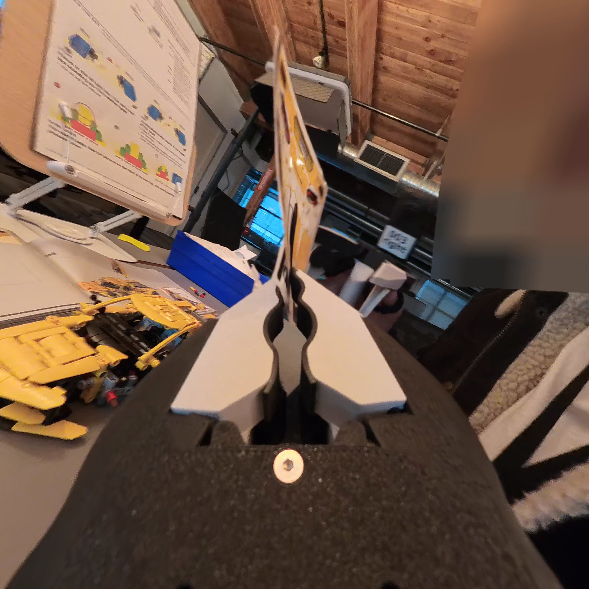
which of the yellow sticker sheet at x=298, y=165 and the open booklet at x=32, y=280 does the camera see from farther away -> The open booklet is the farther one.
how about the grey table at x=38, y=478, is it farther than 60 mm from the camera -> Yep
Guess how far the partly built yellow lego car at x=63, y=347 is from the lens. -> Approximately 194 mm.
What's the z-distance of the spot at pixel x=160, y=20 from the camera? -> I'd say 492 mm.
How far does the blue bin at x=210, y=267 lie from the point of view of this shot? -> About 671 mm.
